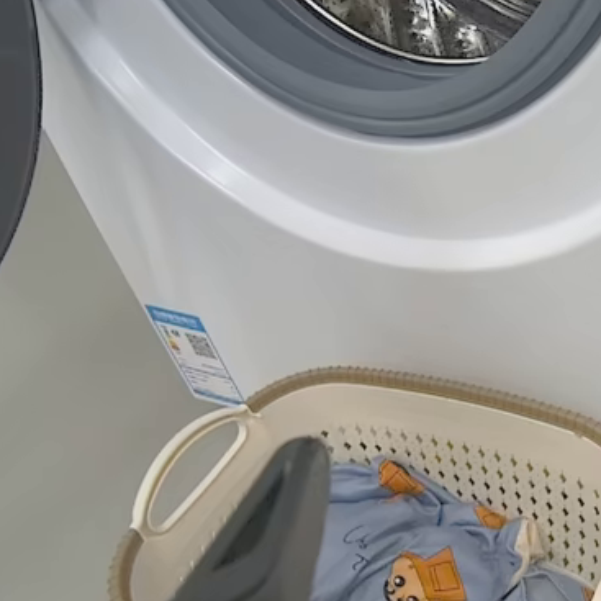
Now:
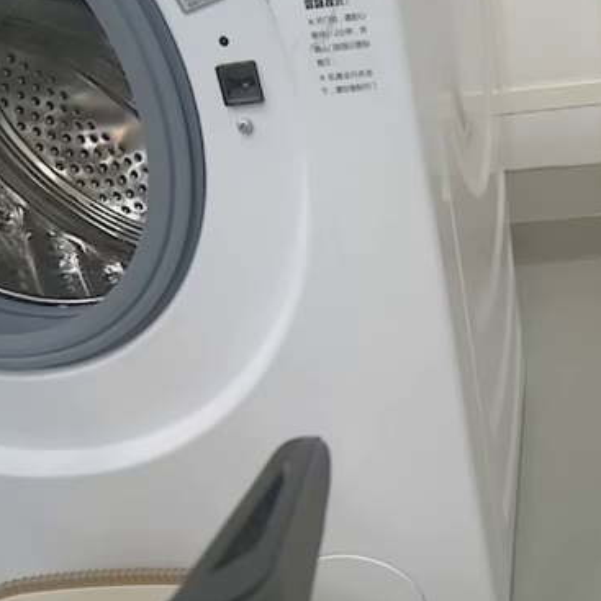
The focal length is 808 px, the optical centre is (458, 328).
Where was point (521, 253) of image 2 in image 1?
out of view
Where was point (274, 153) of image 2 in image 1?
out of view
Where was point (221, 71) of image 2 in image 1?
out of view
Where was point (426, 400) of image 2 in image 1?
out of view
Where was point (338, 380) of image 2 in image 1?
out of view
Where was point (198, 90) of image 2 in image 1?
out of view
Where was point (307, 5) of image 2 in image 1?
out of view
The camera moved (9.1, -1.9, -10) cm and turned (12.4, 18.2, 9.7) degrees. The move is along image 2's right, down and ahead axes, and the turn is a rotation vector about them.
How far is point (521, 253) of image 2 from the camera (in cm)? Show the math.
In image 1: out of view, so can't triangulate
Depth ≈ 117.0 cm
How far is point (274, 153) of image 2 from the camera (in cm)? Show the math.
In image 1: out of view, so can't triangulate
Depth ≈ 42.4 cm
